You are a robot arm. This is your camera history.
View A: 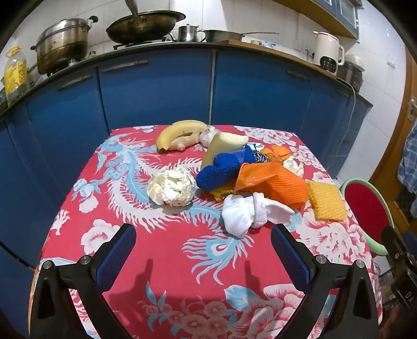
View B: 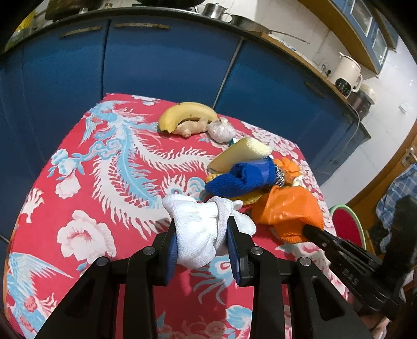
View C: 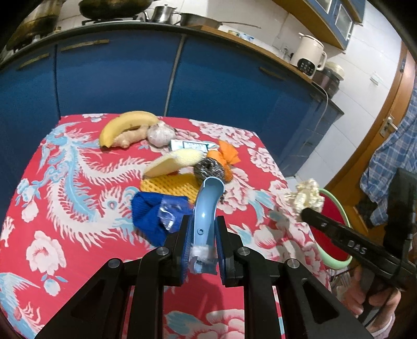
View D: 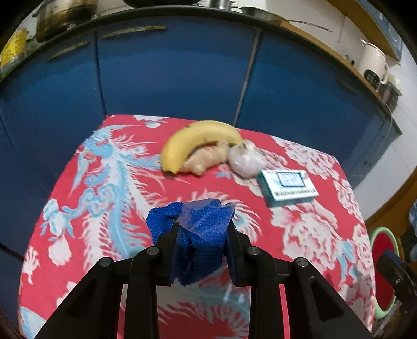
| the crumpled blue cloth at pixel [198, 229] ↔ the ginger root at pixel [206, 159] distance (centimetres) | 13.1 |
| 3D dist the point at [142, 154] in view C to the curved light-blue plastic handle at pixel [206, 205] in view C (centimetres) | 19.6 |
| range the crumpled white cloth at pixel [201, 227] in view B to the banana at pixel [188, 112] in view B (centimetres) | 26.4 |
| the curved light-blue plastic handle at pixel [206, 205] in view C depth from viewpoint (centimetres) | 12.5 |
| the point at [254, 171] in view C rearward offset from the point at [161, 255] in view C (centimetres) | 25.9 |
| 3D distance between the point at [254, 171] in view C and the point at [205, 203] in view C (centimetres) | 23.3 |
